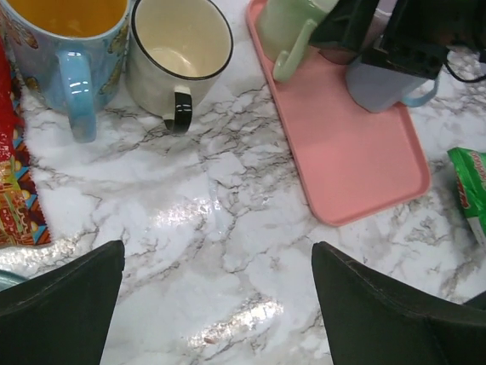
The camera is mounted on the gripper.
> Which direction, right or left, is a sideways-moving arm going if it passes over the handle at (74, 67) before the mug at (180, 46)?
right
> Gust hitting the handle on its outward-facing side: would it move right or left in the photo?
right
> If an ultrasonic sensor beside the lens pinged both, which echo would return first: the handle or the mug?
the handle
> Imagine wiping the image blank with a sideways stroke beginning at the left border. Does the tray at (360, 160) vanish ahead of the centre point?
no
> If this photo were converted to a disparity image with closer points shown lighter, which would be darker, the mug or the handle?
the mug
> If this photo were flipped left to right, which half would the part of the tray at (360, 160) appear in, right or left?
left
